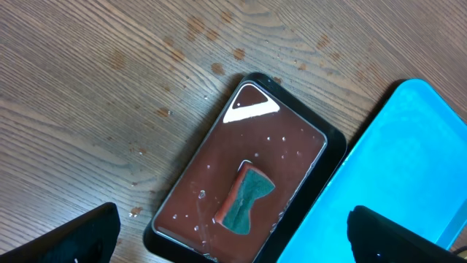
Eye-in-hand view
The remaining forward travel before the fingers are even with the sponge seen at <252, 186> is 8.1 in.
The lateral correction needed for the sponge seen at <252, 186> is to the right.
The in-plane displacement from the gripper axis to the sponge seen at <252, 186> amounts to 1.0 in to the right and 6.0 in down.
